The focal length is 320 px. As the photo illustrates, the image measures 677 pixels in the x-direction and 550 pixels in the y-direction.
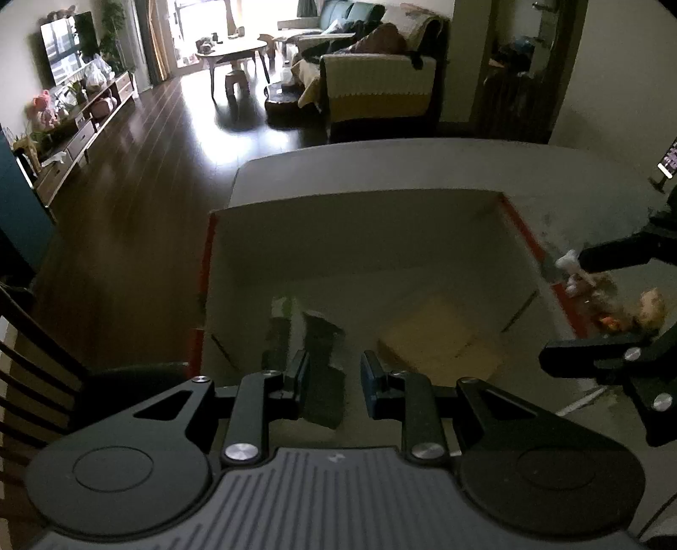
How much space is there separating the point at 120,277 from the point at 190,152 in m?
1.133

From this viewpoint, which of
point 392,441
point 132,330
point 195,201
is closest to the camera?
point 392,441

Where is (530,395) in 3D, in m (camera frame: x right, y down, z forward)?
(0.188, 0.116, 0.253)

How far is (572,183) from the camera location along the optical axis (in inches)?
19.87

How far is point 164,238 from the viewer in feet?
4.877

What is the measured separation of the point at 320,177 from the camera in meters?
0.466

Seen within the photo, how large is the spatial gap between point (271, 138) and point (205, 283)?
7.048 ft

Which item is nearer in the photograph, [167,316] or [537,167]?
[537,167]

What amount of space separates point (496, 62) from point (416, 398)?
391.3 cm

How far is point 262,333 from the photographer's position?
0.985 ft

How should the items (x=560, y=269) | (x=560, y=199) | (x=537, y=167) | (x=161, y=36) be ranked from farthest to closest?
(x=161, y=36), (x=537, y=167), (x=560, y=199), (x=560, y=269)

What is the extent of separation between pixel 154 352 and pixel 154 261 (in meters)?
0.498

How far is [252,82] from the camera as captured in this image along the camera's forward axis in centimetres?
291.3

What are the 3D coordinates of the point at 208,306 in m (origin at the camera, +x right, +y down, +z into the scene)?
(-0.091, 0.022, 0.211)

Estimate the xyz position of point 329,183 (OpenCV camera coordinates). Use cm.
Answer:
(-1.3, -13.4, 45.5)

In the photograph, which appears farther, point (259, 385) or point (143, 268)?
point (143, 268)

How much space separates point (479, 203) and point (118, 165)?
8.615 ft

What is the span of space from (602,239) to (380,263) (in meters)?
0.421

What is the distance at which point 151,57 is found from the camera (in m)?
2.937

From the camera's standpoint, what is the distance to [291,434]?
23.7cm

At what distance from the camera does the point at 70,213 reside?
1.613m

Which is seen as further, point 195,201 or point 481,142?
point 195,201

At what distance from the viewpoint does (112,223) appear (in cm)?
155.3
